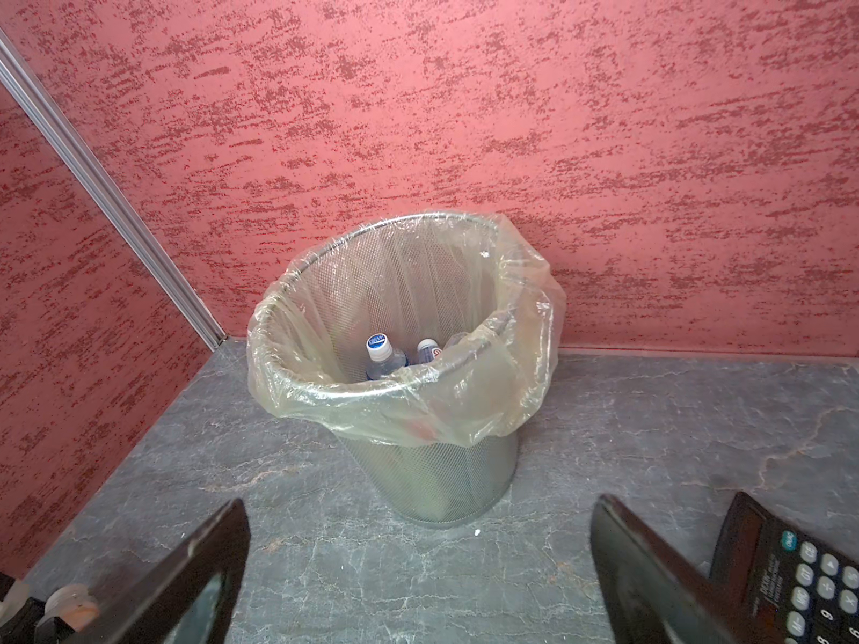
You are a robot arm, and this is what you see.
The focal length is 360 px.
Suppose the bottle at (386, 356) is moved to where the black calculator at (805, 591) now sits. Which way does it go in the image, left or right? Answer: right
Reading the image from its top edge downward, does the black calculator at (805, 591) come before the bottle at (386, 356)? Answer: no
